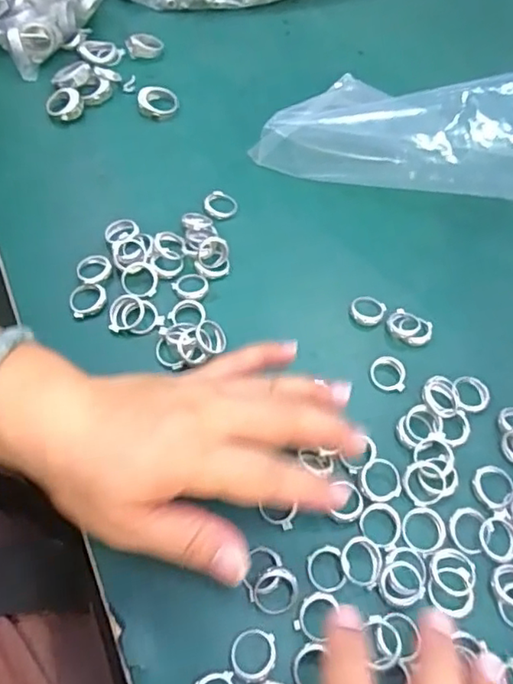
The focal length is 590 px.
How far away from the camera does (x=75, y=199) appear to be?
1.271 feet

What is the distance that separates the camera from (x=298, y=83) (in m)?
0.457

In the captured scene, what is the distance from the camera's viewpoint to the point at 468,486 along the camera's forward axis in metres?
0.314

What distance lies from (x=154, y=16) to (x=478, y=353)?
39.1cm

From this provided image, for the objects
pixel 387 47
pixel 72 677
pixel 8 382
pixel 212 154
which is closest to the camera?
pixel 8 382

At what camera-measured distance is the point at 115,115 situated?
0.431 meters

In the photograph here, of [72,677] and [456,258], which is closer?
[72,677]

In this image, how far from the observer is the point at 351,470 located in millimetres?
313

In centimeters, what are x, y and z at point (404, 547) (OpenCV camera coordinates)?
(7.3, 9.9, 29.7)

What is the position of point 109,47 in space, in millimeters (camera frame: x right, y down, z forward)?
(-118, -239, 456)

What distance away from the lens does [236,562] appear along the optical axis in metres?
0.256

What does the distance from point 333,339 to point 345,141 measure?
0.145m

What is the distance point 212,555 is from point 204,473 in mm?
35

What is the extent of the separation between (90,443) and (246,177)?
0.762 ft

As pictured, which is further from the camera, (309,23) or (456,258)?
(309,23)

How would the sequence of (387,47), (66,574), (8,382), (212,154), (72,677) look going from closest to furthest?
(8,382) < (72,677) < (66,574) < (212,154) < (387,47)

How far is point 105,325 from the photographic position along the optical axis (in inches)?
13.60

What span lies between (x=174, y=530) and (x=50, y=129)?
0.306 m

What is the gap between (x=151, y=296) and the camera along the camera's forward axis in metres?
0.357

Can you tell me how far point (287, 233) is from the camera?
0.394m

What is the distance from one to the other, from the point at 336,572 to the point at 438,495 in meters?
0.065

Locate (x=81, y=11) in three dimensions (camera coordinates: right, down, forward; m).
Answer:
(-0.138, -0.264, 0.447)
